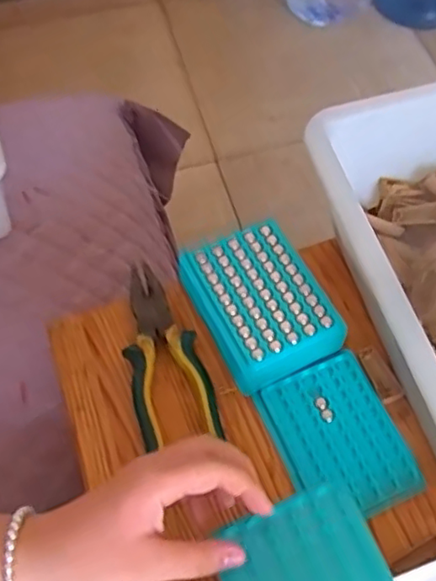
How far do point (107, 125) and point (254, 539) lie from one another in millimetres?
595

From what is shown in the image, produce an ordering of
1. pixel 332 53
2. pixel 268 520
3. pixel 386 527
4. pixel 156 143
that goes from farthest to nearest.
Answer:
pixel 332 53 → pixel 156 143 → pixel 386 527 → pixel 268 520

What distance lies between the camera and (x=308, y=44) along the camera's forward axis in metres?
1.71

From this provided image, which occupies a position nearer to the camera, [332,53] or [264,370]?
[264,370]

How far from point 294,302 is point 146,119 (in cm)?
52.6

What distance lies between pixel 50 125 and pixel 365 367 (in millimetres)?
517

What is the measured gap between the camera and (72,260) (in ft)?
2.28

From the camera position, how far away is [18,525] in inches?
14.18

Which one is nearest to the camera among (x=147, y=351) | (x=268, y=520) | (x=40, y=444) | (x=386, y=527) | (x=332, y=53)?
(x=268, y=520)

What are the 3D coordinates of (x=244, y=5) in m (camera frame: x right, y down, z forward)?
(0.074, -0.757, 1.653)

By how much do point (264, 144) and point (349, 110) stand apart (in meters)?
0.90

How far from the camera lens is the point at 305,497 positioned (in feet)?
1.28

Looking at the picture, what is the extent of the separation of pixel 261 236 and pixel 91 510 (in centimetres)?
27.3

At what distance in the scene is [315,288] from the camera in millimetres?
514

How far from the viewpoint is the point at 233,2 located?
5.390 feet

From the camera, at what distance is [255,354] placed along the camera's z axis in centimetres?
48.6

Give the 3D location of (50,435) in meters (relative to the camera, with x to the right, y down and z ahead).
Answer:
(-0.158, 0.139, 0.604)

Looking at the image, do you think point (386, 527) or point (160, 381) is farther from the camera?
point (160, 381)

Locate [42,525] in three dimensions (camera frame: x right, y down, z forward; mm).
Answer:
(-99, 134, 360)

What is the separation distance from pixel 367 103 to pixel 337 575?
355 millimetres

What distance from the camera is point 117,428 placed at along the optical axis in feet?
1.67

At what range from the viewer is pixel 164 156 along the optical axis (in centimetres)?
100.1

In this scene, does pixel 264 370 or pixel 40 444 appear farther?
pixel 40 444
